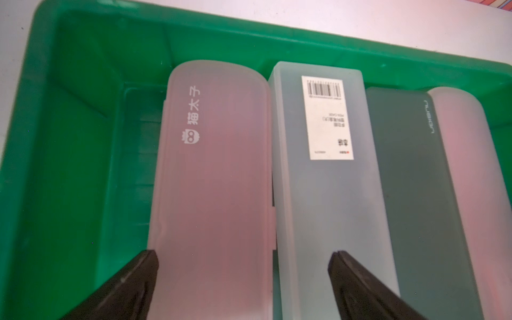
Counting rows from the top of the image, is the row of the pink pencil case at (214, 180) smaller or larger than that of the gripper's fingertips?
Smaller

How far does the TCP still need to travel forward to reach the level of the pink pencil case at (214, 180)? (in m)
0.028 m

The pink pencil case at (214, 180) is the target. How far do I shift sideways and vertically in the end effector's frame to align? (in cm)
Left by 2.2 cm, up by 3.0 cm

